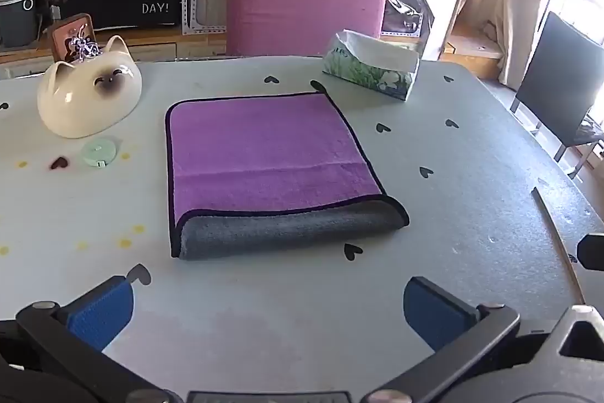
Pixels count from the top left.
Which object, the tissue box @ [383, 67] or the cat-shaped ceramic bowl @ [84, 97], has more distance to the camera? tissue box
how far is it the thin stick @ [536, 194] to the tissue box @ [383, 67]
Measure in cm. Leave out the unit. 36.0
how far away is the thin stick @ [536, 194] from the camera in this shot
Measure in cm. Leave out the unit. 60.1
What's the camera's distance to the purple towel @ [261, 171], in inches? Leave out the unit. 22.2
